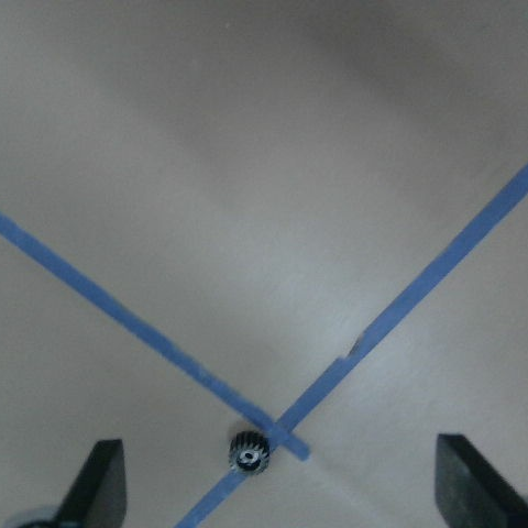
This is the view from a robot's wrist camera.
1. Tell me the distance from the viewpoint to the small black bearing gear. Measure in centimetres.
Close to 28.0 cm.
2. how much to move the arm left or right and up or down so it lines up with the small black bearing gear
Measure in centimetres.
0.6 cm left and 5.7 cm down should do it.
